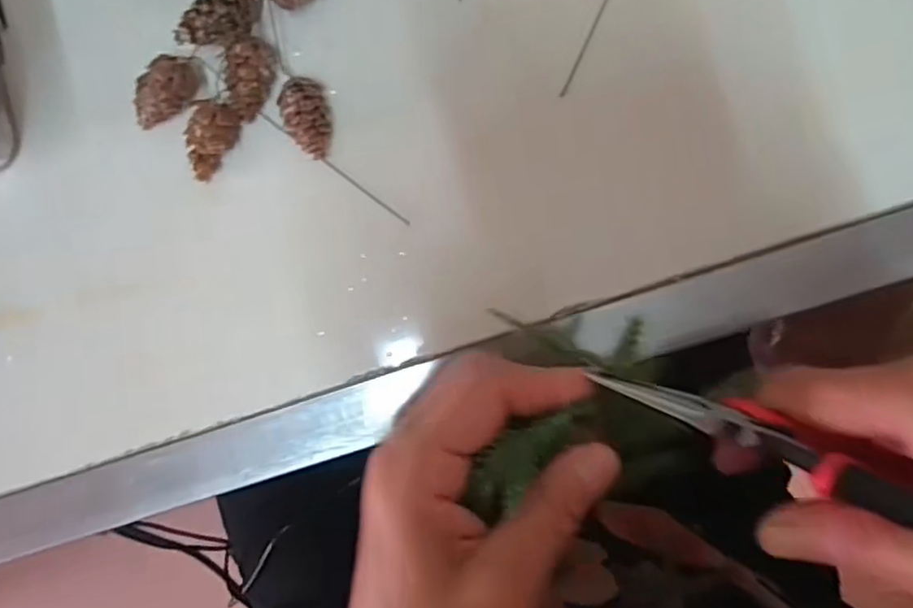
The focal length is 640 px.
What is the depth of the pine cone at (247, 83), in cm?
28.9
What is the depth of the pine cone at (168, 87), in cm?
28.9
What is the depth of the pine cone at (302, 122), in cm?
28.8
